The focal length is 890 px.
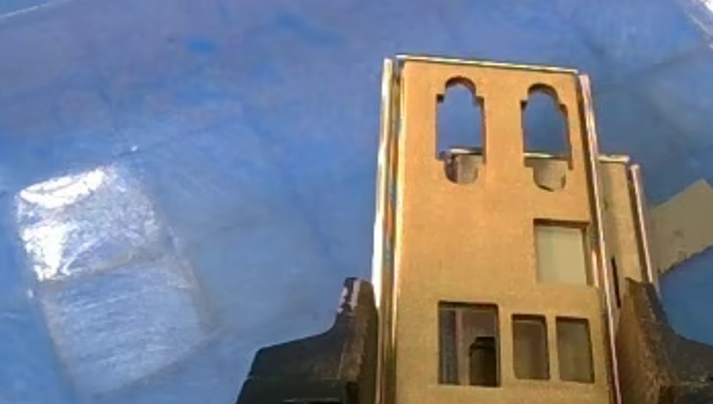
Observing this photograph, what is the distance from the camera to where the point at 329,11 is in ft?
1.07

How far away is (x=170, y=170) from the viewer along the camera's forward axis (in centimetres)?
28.5

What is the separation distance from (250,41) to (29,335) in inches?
4.93

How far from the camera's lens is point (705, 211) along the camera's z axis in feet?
0.86

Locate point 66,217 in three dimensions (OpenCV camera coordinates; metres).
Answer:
(-0.085, 0.005, 0.275)

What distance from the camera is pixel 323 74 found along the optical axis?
12.06 inches

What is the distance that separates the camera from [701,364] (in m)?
0.13

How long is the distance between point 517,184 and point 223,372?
0.321 ft

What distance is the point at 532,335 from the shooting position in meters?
0.17

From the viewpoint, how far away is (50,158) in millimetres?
291

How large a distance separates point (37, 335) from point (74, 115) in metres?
0.08

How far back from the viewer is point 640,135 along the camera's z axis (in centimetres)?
28.1

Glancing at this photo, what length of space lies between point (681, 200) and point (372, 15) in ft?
0.42

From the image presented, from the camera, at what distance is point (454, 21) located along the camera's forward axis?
319 millimetres

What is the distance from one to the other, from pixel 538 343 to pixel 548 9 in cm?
18.6

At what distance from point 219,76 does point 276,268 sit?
8.2cm

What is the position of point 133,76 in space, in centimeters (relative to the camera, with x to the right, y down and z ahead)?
(-7.3, -4.1, 31.1)

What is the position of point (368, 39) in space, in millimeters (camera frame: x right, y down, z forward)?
(5, -55, 316)
